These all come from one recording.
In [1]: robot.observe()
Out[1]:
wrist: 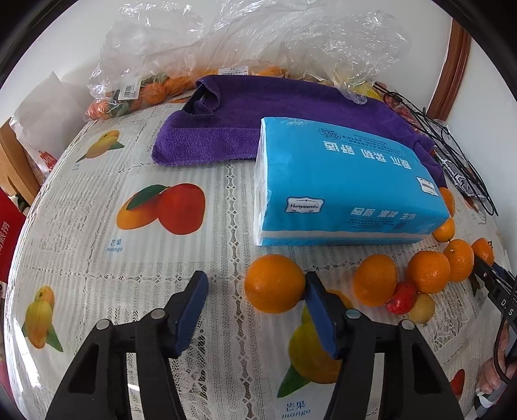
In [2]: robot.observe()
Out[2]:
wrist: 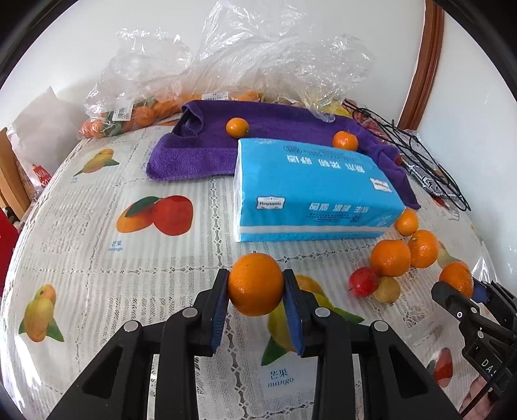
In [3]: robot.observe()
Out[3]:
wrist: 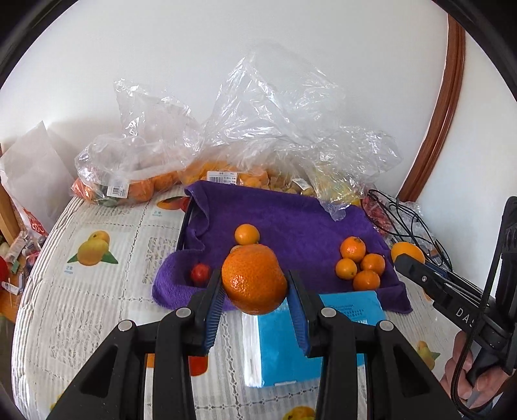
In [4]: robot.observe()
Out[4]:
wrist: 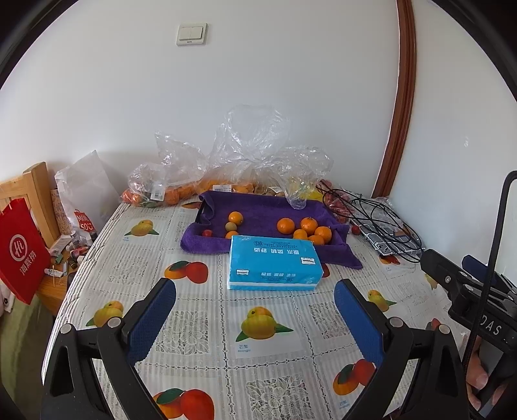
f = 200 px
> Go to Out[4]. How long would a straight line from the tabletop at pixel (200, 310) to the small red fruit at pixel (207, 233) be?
around 17.1 centimetres
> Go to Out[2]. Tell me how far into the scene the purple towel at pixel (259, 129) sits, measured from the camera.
around 31.4 centimetres
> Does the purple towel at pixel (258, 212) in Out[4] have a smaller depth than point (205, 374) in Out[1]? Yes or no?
no
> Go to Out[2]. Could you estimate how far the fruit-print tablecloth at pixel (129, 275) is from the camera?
around 13.6 centimetres
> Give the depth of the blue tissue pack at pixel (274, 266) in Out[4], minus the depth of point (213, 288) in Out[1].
18.6 centimetres
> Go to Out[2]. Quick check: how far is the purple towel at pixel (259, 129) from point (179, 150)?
around 17.4 centimetres
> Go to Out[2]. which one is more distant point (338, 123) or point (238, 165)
point (338, 123)
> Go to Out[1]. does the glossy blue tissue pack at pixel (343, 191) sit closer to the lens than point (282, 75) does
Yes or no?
yes
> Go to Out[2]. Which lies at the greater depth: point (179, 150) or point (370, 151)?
point (370, 151)
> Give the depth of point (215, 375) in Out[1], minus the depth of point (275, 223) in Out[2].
-6.2 centimetres
